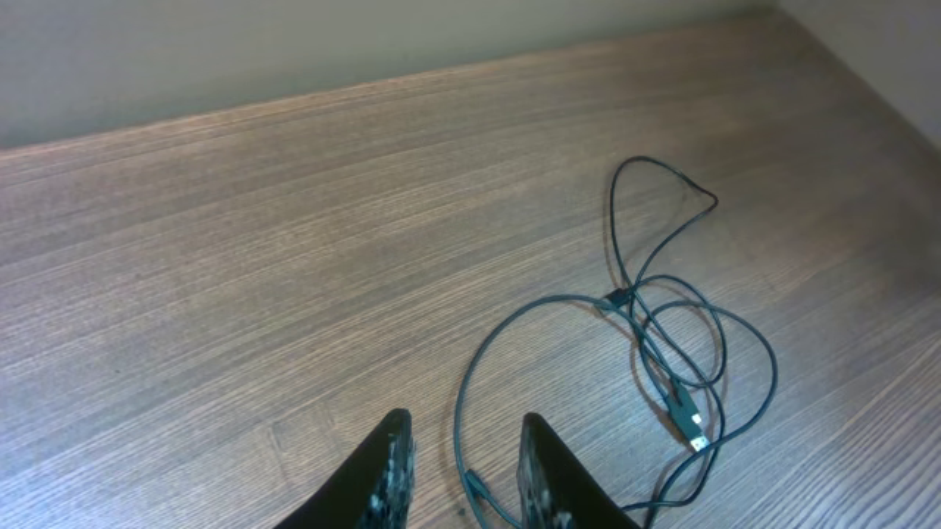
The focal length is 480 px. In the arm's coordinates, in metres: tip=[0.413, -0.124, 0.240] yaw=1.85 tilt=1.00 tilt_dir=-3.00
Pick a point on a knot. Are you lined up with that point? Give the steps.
Knot: at (618, 300)
Spot straight below the gripper: (389, 509)
Error right in the picture ≈ 0.187 m
Error up in the picture ≈ 0.171 m
Picture right, in the arm's axes = (cos(yaw), sin(yaw)) = (cos(1.85), sin(1.85)) = (-0.276, 0.961)
Picture up, in the arm's axes = (-sin(yaw), cos(yaw)) = (-0.961, -0.276)
Move = error right × picture right + error up × picture up = 0.187 × (-0.276, 0.961) + 0.171 × (-0.961, -0.276) = (-0.216, 0.133) m
Target = tip + move = (0.413, -0.124) + (-0.216, 0.133) = (0.197, 0.009) m
Length of the move = √((-0.216)² + 0.133²) = 0.254 m
Lined up (within 0.02 m)? 0.254 ≥ 0.02, so no
